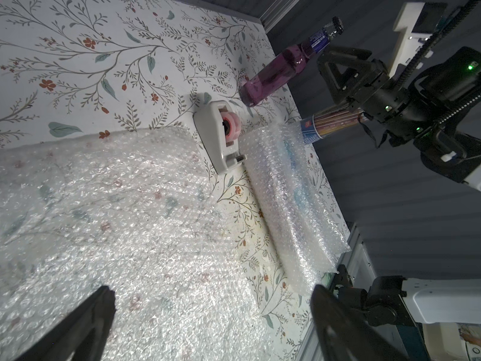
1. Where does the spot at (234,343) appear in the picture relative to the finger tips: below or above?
In the picture, the spot at (234,343) is below the finger tips.
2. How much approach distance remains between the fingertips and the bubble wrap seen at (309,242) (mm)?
233 millimetres ahead.
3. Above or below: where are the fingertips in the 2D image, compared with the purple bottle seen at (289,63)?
In the 2D image, the fingertips are below the purple bottle seen at (289,63).
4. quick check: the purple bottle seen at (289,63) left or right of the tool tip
Right, that's it.
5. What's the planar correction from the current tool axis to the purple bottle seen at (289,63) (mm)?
It's 153 millimetres right and 100 millimetres up in the gripper's frame.
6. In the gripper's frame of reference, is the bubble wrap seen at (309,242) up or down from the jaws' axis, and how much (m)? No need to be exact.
In the gripper's frame, the vertical correction needed to align with the bubble wrap seen at (309,242) is 0.19 metres down.
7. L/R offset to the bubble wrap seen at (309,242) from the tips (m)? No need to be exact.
0.19 metres right or so.
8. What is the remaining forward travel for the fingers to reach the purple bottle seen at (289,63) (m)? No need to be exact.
0.38 metres from the fingertips.
